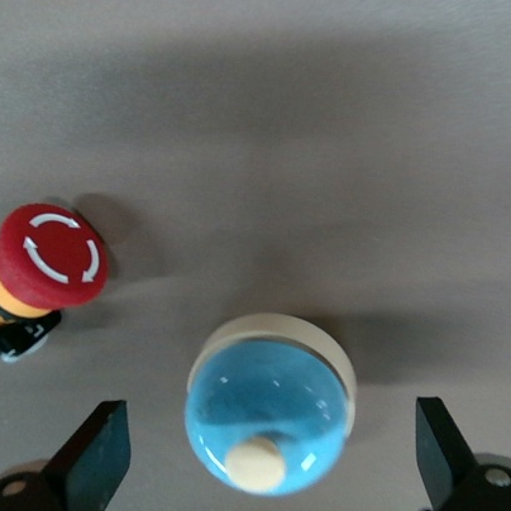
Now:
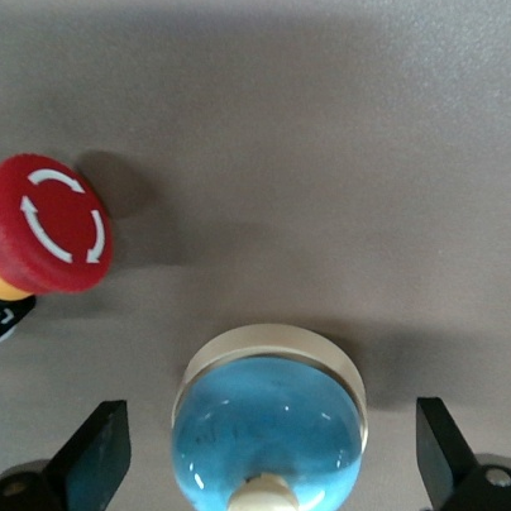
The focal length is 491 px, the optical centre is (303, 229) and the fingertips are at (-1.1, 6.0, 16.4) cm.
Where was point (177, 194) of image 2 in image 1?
[162, 218]
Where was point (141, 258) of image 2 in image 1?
[136, 273]
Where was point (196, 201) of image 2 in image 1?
[181, 222]
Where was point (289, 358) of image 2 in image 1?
[275, 341]
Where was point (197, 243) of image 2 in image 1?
[187, 255]
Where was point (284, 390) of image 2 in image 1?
[272, 367]
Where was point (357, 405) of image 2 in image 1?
[340, 379]
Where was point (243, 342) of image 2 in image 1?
[235, 330]
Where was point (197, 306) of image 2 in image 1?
[197, 307]
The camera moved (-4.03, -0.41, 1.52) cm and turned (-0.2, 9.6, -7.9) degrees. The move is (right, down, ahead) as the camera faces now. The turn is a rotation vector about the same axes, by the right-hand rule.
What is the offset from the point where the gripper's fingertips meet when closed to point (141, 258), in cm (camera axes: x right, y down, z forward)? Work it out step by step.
Match in image 1: (136, 273)
Lens distortion: small
With the camera's turn undone = (136, 273) rotated by (0.2, -9.6, 7.9) degrees = (33, 243)
Shift in x = 33 - 141 = -108 px
Pixels from centre = 33 - 303 = -270 px
Depth = (focal length * move right - pixels from centre * move ahead) / shift = (491 * (-4.03) - (-270) * 1.52) / (-108) = (-1978.73 - (-410.4)) / (-108) = -1568.33 / (-108) = 14.5 cm
Right of the camera = (x - centre x) * depth / focal length = (141 - 303) * 14.5 / 491 = -4.8 cm
Down from the camera = (y - centre y) * depth / focal length = (258 - 229) * 14.5 / 491 = 0.9 cm
From the fingertips = (right, down, depth) - fingertips = (-4.8, 0.9, 14.5) - (-1.1, 6.0, 16.4) = (-3.7, -5.1, -1.9) cm
If I closed now, would that point be between the fingertips? no
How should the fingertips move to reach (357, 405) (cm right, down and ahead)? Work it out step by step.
Match in image 1: (340, 379)
Lens distortion: small
With the camera's turn undone = (340, 379) rotated by (0.2, -9.6, 7.9) degrees = (237, 376)
Shift in x = 237 - 357 = -120 px
Pixels from centre = 237 - 303 = -66 px
Depth = (focal length * move right - pixels from centre * move ahead) / shift = (491 * (-4.03) - (-66) * 1.52) / (-120) = (-1978.73 - (-100.32)) / (-120) = -1878.41 / (-120) = 15.7 cm
Right of the camera = (x - centre x) * depth / focal length = (357 - 303) * 15.7 / 491 = 1.7 cm
Down from the camera = (y - centre y) * depth / focal length = (405 - 229) * 15.7 / 491 = 5.6 cm
From the fingertips = (right, down, depth) - fingertips = (1.7, 5.6, 15.7) - (-1.1, 6.0, 16.4) = (2.8, -0.4, -0.7) cm
If I closed now, would that point be between the fingertips? maybe
